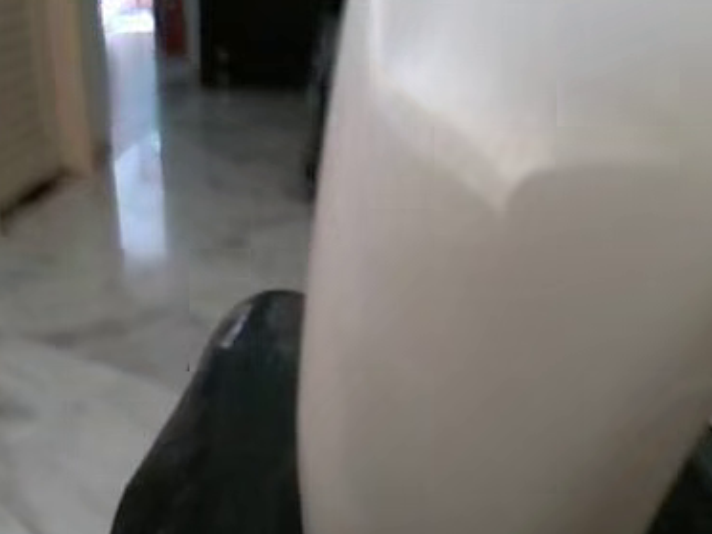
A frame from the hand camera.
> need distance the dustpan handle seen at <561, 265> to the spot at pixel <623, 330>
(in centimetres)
I'd say 0.8 cm.
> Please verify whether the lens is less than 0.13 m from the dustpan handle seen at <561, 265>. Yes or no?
Yes
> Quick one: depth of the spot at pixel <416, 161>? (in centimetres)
Roughly 6.3 cm from the viewpoint.
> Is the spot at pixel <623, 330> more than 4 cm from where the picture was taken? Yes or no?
Yes
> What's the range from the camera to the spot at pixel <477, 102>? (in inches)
That's 2.4 in.
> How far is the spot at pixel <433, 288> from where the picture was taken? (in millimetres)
Roughly 65 mm.
